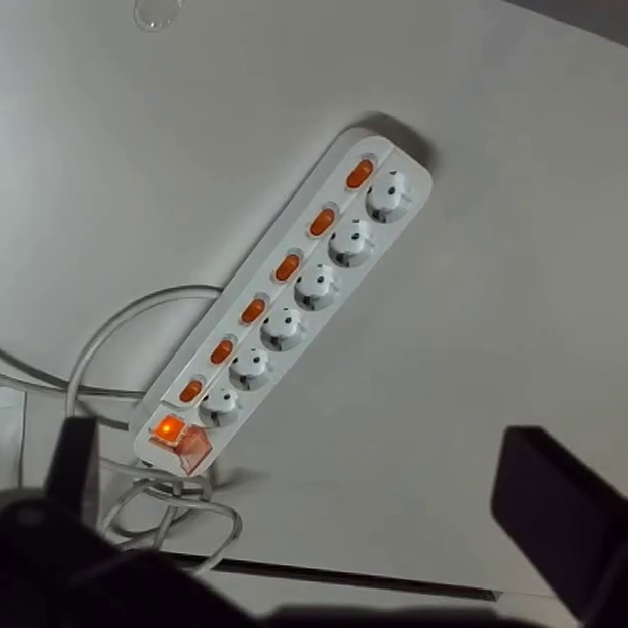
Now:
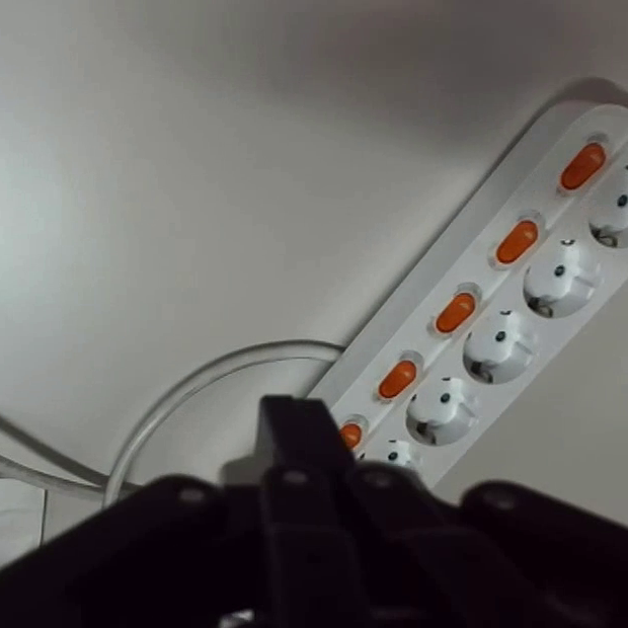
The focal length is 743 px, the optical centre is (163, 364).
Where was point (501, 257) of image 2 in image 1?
[314, 231]
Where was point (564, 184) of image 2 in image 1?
[349, 185]
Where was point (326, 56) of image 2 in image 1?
[199, 102]
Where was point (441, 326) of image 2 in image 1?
[279, 276]
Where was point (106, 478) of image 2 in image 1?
[67, 383]
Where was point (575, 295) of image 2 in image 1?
[365, 251]
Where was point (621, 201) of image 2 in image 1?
[391, 191]
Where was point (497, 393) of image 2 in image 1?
[319, 316]
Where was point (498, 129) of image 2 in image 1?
[314, 144]
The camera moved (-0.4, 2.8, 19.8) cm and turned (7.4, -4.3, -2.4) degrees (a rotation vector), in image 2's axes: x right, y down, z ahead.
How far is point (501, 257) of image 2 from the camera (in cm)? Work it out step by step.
In image 1: (314, 231)
Lens distortion: small
Without the rotation = (314, 231) rotated by (-7.4, 4.3, 2.4) degrees = (374, 334)
Parallax in x = 374 - 501 = -127 px
Pixels from centre = 374 - 163 = 211 px
Depth = (focal length × move right - pixels from centre × move ahead) / parallax = (743 × (-0.4) - 211 × 19.8) / (-127) = (-297.2 - 4177.8) / (-127) = -4475 / (-127) = 35.2 cm
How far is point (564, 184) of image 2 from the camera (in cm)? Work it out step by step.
In image 1: (349, 185)
Lens distortion: small
Without the rotation = (349, 185) rotated by (-7.4, 4.3, 2.4) degrees = (410, 290)
Parallax in x = 410 - 564 = -154 px
Pixels from centre = 410 - 163 = 247 px
Depth = (focal length × move right - pixels from centre × move ahead) / parallax = (743 × (-0.4) - 247 × 19.8) / (-154) = (-297.2 - 4890.6) / (-154) = -5187.8 / (-154) = 33.7 cm
